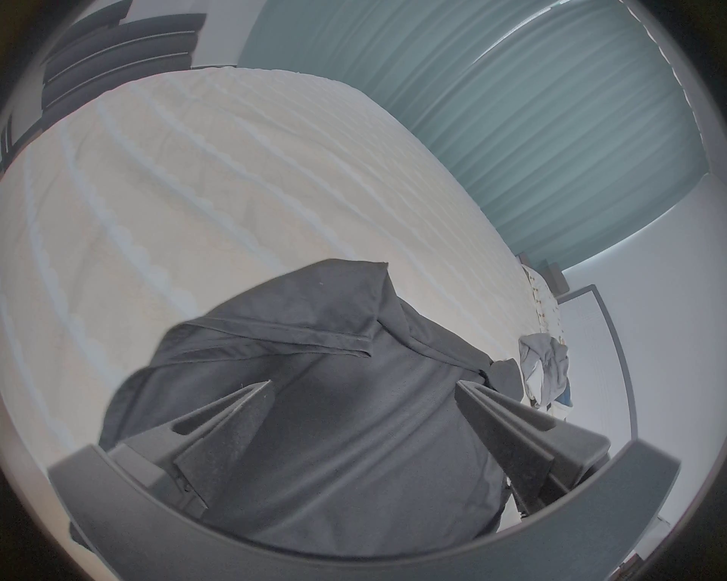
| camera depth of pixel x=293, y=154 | 24 cm |
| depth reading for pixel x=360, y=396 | 16 cm |
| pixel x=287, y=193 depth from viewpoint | 20 cm |
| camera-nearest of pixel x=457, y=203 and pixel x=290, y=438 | Pixel x=290, y=438 |
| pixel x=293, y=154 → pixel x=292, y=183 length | 7 cm |
